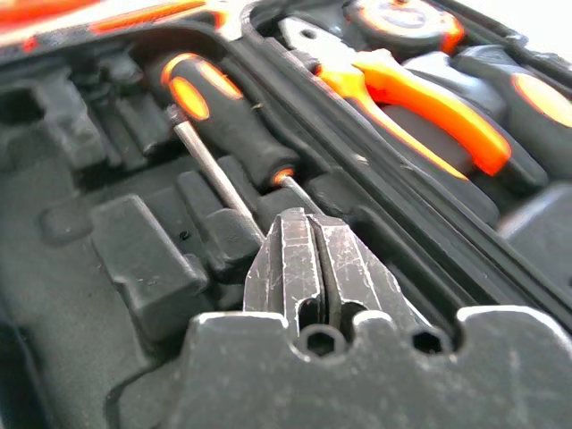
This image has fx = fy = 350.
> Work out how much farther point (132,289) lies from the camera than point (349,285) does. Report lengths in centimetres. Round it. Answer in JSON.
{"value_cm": 3}
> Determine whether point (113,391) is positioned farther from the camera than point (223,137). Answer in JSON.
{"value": false}
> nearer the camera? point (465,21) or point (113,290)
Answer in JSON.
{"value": "point (113,290)"}
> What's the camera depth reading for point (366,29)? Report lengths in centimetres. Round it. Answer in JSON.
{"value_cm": 20}
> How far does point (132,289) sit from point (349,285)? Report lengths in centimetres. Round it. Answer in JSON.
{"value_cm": 6}
